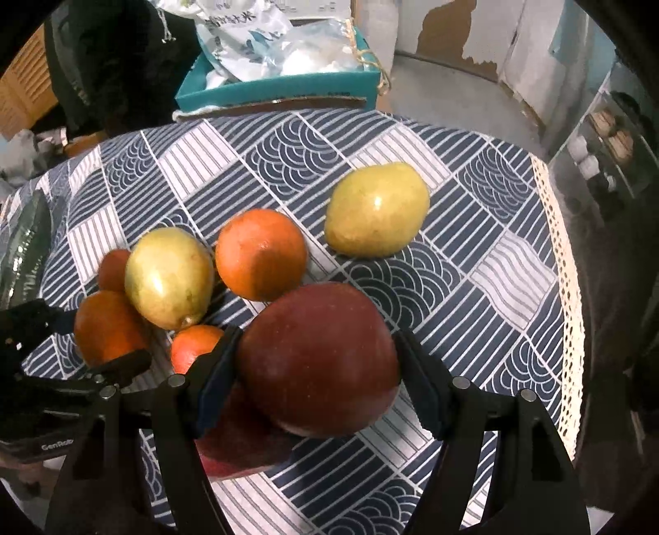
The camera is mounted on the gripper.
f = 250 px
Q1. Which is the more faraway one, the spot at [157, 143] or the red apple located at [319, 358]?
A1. The spot at [157, 143]

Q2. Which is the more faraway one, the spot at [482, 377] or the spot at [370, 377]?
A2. The spot at [482, 377]

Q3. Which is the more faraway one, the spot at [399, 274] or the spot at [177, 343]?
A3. The spot at [399, 274]

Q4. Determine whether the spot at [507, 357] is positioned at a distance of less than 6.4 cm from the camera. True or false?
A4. False

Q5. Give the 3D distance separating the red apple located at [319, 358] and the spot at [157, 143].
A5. ~29.8 cm

